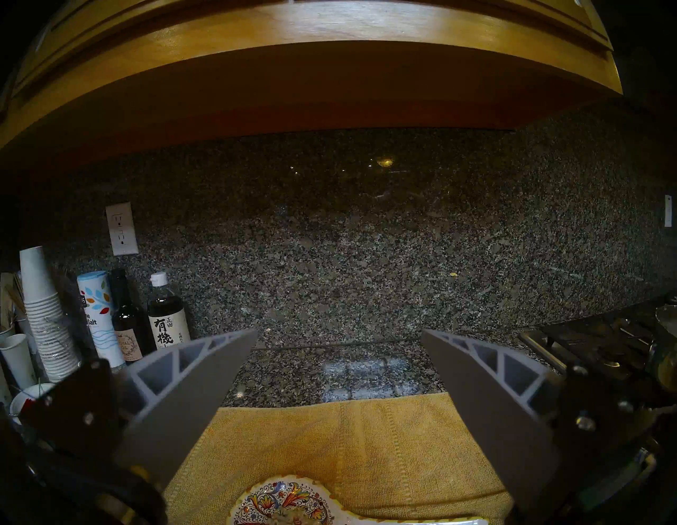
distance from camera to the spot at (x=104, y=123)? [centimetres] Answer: Looks like 30.0 cm.
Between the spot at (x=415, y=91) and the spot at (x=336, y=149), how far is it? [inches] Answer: They're about 7.6 in apart.
